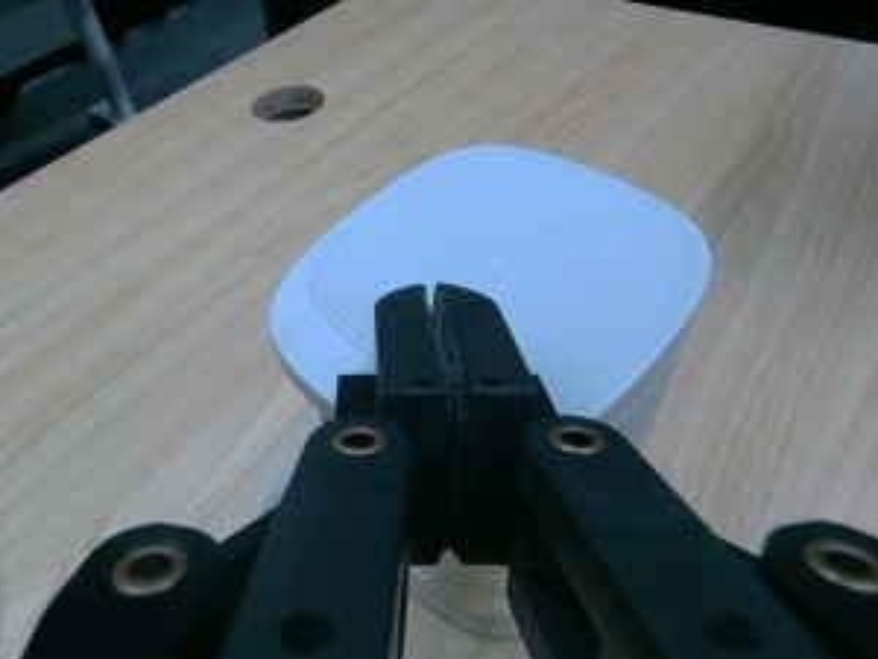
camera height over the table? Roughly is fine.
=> 205 mm
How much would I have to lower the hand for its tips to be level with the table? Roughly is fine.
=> 120 mm
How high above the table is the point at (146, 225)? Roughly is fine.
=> 0 mm
